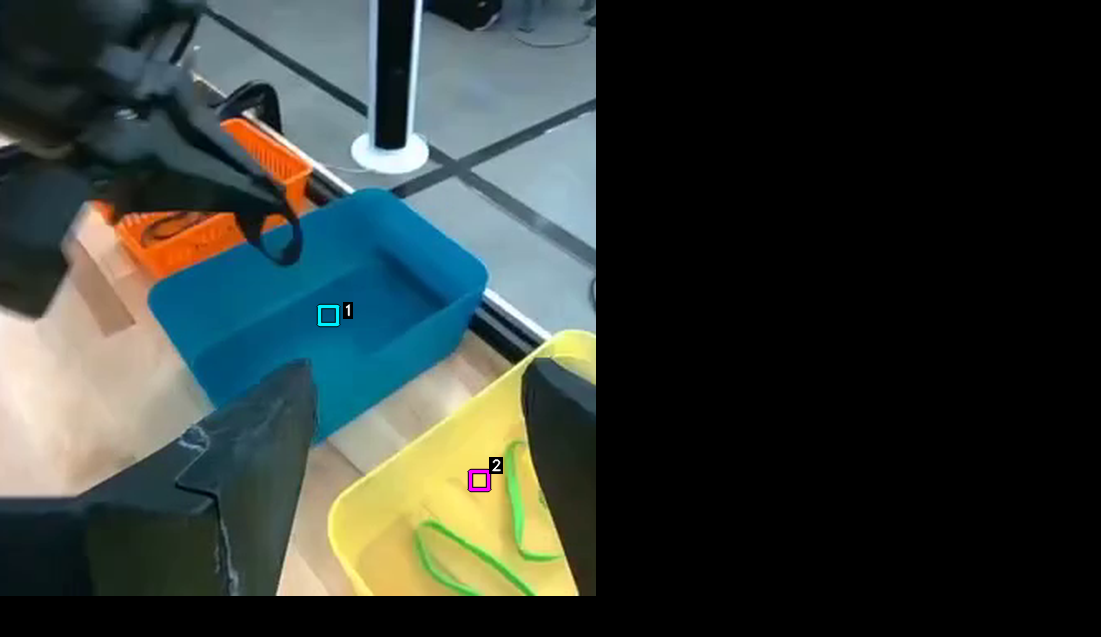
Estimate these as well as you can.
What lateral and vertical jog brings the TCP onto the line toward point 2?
right by 4.8 cm and down by 15.5 cm
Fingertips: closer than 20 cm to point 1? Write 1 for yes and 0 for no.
0
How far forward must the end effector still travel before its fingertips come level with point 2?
15.7 cm
